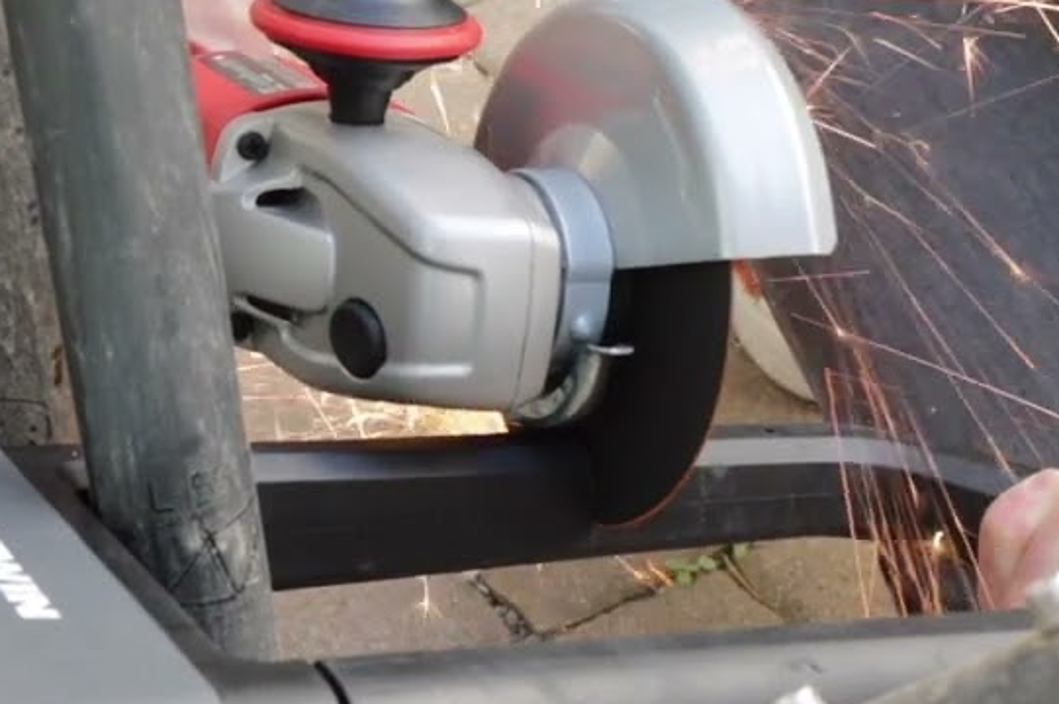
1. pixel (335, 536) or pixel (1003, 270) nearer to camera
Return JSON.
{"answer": "pixel (335, 536)"}
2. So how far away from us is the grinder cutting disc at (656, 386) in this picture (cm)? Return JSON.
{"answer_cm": 113.4}
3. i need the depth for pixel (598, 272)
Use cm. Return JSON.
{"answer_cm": 109.9}
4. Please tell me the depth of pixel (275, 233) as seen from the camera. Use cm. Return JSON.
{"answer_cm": 110.7}
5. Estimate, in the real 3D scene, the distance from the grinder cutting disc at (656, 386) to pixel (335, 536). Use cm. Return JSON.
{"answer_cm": 10.4}
